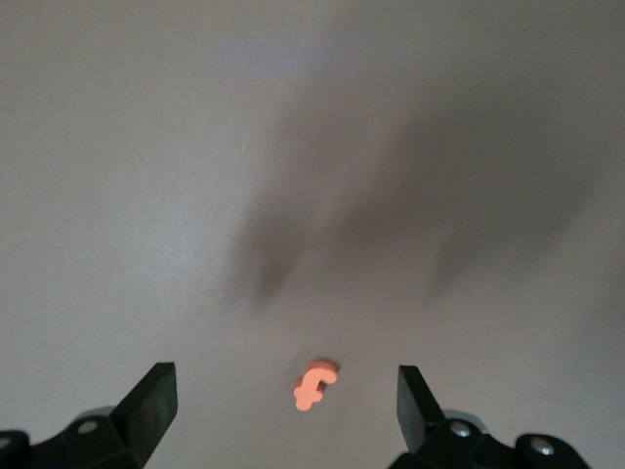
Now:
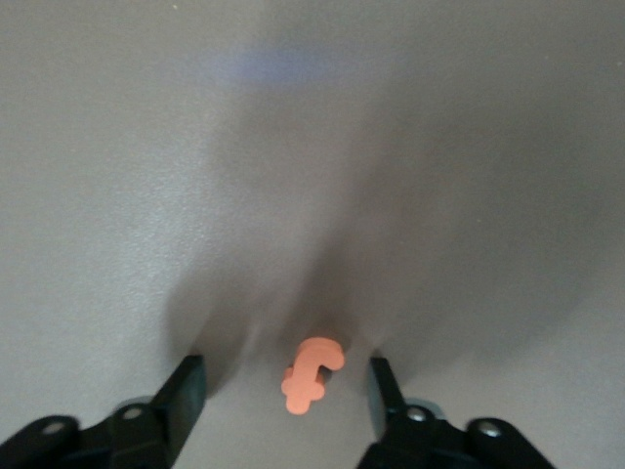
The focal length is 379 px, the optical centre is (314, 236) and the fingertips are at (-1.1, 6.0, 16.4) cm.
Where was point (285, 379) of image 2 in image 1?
[295, 387]
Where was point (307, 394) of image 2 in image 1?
[309, 398]
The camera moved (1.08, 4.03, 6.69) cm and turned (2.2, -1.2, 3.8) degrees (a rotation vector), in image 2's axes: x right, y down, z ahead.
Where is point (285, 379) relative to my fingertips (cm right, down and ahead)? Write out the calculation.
Same point in image 1: (295, 387)
Lens distortion: small
Corrected for the turn = (295, 387) rotated by (-2.2, 1.2, -3.8) degrees = (313, 405)
Disparity in x = 313 − 285 = 28 px
Pixels from centre = 313 − 314 = -1 px
Depth = (focal length × move right − pixels from centre × move ahead) ÷ disparity = (379 × 1.08 − (-1) × 6.69) ÷ 28 = (409.32 − (-6.69)) ÷ 28 = 416.01 ÷ 28 = 14.9 cm
Right of the camera = (x − centre x) × depth ÷ focal length = (285 − 314) × 14.9 ÷ 379 = -1.1 cm
Down from the camera = (y − centre y) × depth ÷ focal length = (379 − 236) × 14.9 ÷ 379 = 5.6 cm
Offset = (right, down, depth) − fingertips = (-1.1, 5.6, 14.9) − (-1.1, 6.0, 16.4) = (0.0, -0.4, -1.5) cm
Between the fingers? yes
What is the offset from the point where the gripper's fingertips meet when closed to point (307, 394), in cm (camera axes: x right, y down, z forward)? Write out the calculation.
Same point in image 1: (309, 398)
Lens distortion: small
Corrected for the turn = (309, 398) rotated by (-2.2, 1.2, -3.8) degrees = (328, 415)
Disparity in x = 328 − 307 = 21 px
Pixels from centre = 328 − 314 = 14 px
Depth = (focal length × move right − pixels from centre × move ahead) ÷ disparity = (379 × 1.08 − 14 × 6.69) ÷ 21 = (409.32 − 93.66) ÷ 21 = 315.66 ÷ 21 = 15.0 cm
Right of the camera = (x − centre x) × depth ÷ focal length = (307 − 314) × 15.0 ÷ 379 = -0.3 cm
Down from the camera = (y − centre y) × depth ÷ focal length = (394 − 236) × 15.0 ÷ 379 = 6.3 cm
Offset = (right, down, depth) − fingertips = (-0.3, 6.3, 15.0) − (-1.1, 6.0, 16.4) = (0.8, 0.3, -1.4) cm
Between the fingers? yes
